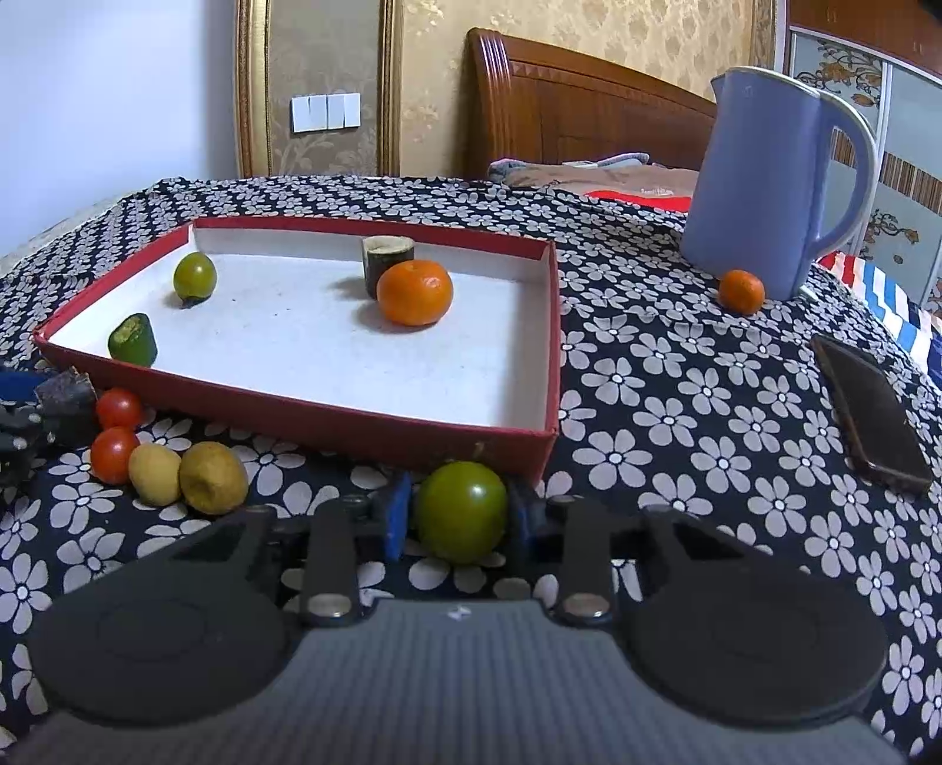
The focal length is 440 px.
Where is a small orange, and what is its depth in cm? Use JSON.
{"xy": [413, 293], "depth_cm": 24.3}
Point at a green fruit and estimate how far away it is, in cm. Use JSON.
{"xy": [459, 505], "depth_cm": 12.1}
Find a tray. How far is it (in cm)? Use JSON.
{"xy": [289, 352], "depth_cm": 23.7}
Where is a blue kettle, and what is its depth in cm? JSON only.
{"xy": [757, 203], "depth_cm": 33.2}
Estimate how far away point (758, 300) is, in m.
0.307
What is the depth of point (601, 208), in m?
0.521
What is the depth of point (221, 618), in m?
0.048
